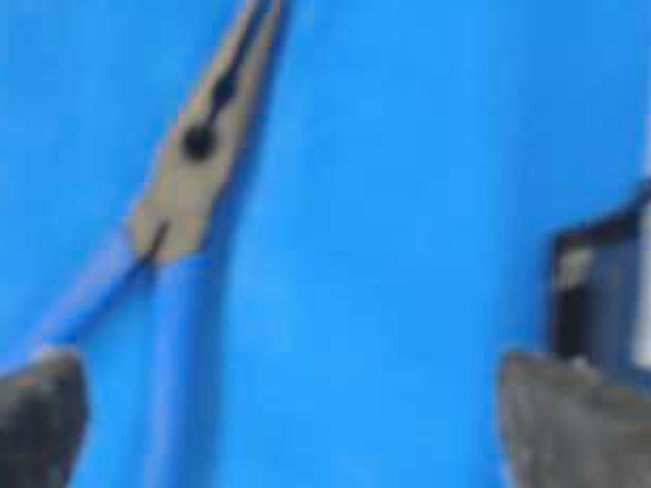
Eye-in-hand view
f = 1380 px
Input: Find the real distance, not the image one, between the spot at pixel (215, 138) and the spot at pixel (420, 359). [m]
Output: 0.070 meters
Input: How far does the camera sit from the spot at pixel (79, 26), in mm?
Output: 333 millimeters
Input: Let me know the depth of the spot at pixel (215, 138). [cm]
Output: 32.4 centimeters
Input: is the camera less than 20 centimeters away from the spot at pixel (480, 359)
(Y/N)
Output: N
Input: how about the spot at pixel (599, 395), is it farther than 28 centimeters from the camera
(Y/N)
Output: N
